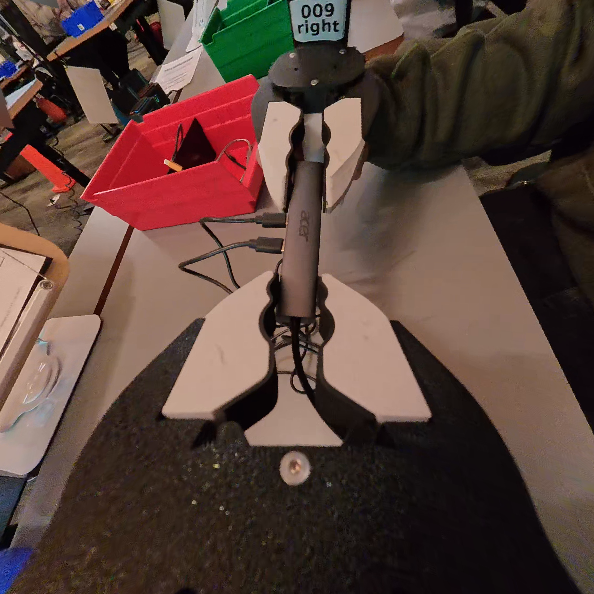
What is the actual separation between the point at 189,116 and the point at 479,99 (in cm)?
46.9

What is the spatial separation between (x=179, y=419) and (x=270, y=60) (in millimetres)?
762

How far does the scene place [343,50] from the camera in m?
0.198

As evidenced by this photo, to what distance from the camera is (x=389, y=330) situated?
0.290 feet

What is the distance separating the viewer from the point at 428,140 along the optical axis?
0.930ft

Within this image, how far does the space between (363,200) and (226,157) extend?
32.6 centimetres

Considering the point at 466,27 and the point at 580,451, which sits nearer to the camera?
the point at 580,451

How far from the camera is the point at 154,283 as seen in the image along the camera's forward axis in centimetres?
41.6

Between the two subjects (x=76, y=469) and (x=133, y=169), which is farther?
(x=133, y=169)

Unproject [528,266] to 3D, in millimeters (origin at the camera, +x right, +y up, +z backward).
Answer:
(253, 34, -272)

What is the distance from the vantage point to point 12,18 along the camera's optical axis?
88.21 inches

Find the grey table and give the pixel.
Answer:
(418,257)

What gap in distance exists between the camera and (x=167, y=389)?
68mm

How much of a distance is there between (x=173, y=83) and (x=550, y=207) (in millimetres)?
1034

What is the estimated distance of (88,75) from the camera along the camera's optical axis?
7.826ft

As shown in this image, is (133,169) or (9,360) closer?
(9,360)

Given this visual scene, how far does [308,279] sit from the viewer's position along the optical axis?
133 millimetres

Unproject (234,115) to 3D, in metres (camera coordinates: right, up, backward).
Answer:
(-0.115, 0.334, -0.460)
